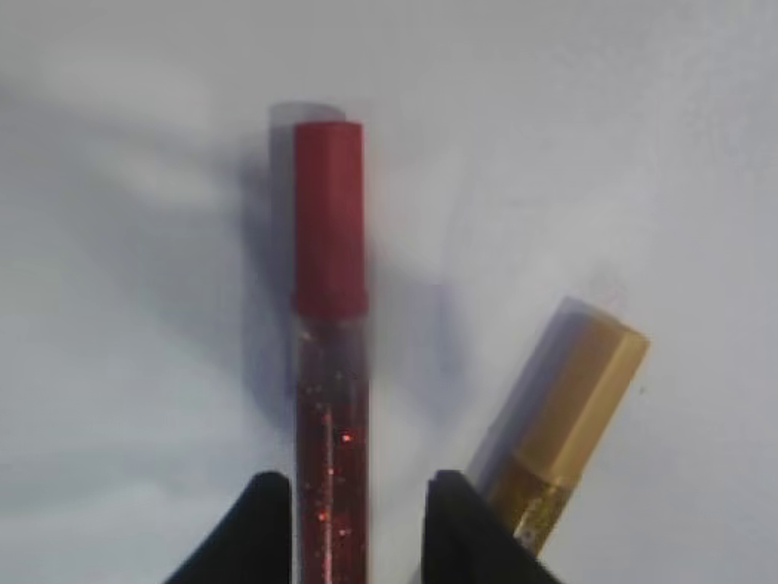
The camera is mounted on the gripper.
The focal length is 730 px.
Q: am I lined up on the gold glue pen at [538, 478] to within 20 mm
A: No.
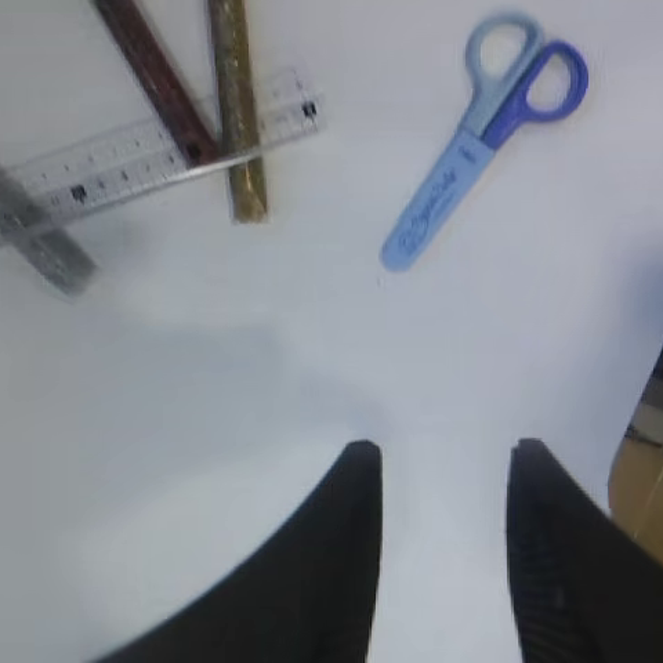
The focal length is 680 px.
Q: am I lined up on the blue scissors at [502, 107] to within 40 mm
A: No.
